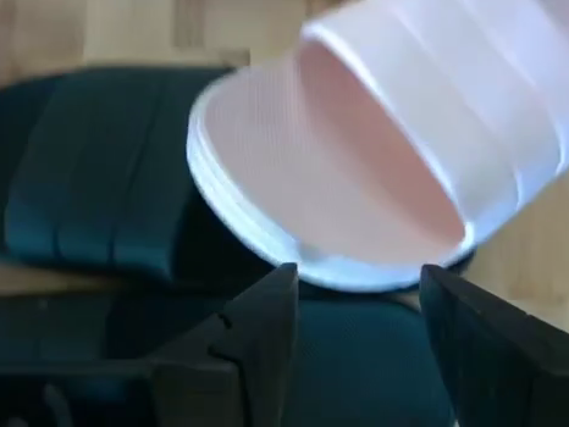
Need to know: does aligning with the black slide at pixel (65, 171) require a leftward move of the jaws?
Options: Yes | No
Yes
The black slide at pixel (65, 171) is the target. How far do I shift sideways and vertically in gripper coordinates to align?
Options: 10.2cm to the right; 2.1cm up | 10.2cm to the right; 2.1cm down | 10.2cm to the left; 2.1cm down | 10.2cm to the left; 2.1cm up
10.2cm to the left; 2.1cm up
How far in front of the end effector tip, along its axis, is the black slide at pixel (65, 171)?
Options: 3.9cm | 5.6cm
3.9cm
